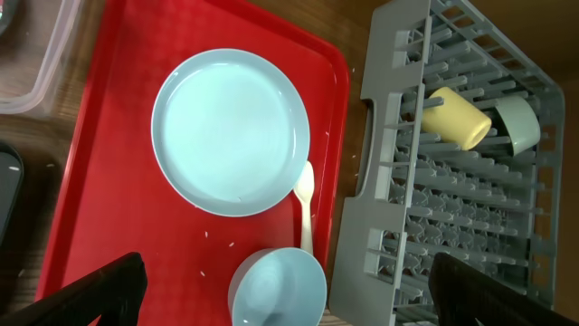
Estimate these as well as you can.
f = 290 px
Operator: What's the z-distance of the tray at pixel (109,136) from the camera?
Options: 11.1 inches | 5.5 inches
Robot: 11.1 inches
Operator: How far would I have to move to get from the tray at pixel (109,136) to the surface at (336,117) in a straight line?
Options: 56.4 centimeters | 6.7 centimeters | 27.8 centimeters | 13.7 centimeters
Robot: 27.8 centimeters
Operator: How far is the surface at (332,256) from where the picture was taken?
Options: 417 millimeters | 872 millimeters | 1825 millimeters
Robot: 417 millimeters
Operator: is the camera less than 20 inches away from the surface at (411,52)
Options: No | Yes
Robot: Yes
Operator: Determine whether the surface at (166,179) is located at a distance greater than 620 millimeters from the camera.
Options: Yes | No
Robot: No
